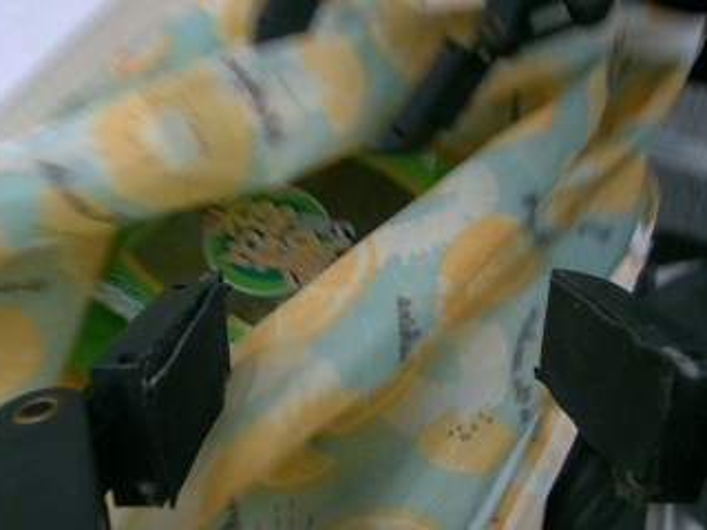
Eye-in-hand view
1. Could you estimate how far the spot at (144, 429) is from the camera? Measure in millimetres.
Roughly 64mm.
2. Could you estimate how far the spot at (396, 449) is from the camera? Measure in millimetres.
Roughly 139mm.
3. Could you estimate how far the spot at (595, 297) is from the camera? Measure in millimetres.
Roughly 85mm.
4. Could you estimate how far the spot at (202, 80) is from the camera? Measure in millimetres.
Roughly 142mm.
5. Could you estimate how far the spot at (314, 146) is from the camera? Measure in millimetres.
Roughly 153mm.
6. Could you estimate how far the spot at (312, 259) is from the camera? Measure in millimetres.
Roughly 190mm.
